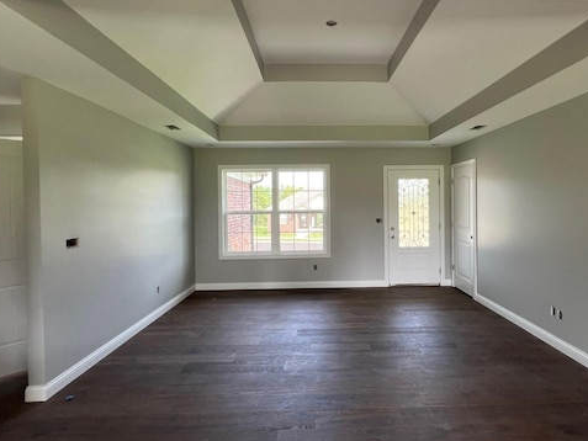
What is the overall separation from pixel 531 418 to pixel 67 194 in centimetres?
388

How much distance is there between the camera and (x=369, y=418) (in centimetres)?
230

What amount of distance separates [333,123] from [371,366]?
3287mm

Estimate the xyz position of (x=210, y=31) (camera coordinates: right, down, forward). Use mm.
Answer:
(-680, -1586, 2828)

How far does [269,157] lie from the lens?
5.67m

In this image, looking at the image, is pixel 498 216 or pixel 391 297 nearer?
pixel 498 216

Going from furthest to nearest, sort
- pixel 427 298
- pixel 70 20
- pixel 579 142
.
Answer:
pixel 427 298 → pixel 579 142 → pixel 70 20

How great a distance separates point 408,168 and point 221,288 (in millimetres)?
3761

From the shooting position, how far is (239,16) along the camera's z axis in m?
2.74

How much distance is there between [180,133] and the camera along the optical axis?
452 centimetres

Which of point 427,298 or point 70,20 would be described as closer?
point 70,20

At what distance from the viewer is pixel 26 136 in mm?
2697

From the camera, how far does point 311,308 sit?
15.3 ft

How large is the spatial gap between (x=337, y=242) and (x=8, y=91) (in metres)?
4.35

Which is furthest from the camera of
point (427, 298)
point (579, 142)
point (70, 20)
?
point (427, 298)

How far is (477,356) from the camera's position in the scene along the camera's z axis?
305 cm

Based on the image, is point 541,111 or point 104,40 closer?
point 104,40

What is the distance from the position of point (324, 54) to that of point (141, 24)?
1.98 meters

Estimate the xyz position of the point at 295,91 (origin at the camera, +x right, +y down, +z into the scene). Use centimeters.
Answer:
(4, -166, 427)

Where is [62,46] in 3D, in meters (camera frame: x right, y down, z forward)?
(-1.38, -1.06, 2.14)

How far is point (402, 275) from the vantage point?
5637mm

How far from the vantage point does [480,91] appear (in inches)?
130

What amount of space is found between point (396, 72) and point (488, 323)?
3.13 m
